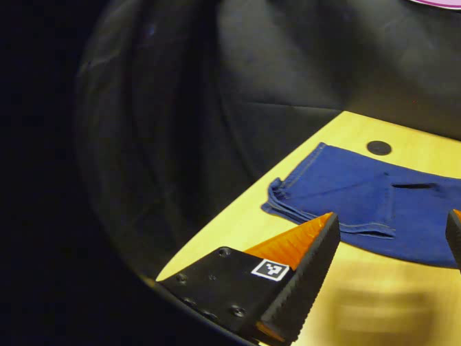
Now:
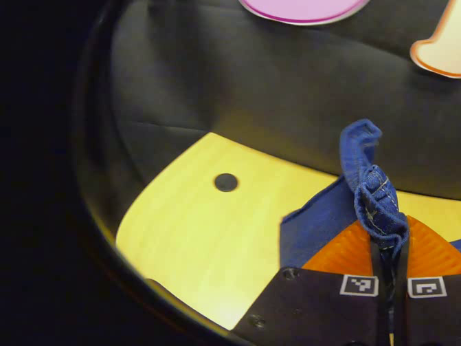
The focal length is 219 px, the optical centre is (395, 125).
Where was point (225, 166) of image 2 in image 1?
[372, 135]
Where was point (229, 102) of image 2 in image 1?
[376, 77]
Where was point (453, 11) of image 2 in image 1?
out of view
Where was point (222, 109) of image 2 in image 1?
[366, 85]
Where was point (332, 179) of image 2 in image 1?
out of view
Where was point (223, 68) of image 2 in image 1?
[372, 46]
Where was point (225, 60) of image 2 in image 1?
[374, 39]
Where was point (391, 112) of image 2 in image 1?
out of view
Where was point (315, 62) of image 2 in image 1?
out of view
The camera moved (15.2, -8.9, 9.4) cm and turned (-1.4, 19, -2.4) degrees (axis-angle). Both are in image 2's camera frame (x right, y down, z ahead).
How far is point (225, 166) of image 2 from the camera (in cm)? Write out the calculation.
Match in image 1: (372, 135)
Lens distortion: too large to triangulate
Depth by eye ≈ 35.2 cm
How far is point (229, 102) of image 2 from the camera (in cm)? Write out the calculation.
Match in image 1: (376, 77)
Lens distortion: too large to triangulate
Depth by eye ≈ 36.4 cm
